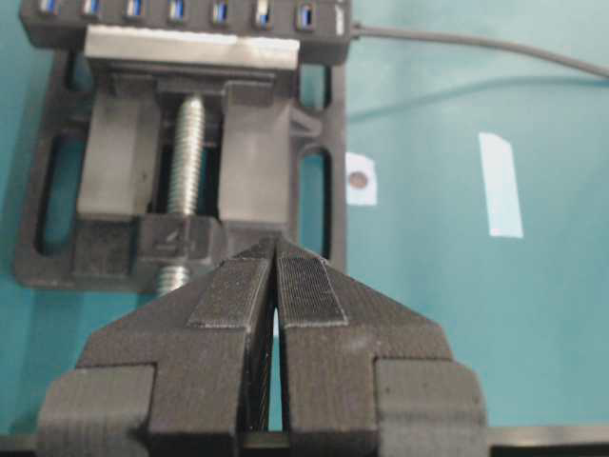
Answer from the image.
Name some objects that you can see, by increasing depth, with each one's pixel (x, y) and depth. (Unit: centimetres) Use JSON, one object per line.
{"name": "white paper piece", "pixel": [362, 180], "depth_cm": 32.1}
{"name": "white paper piece", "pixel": [503, 206], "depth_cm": 32.2}

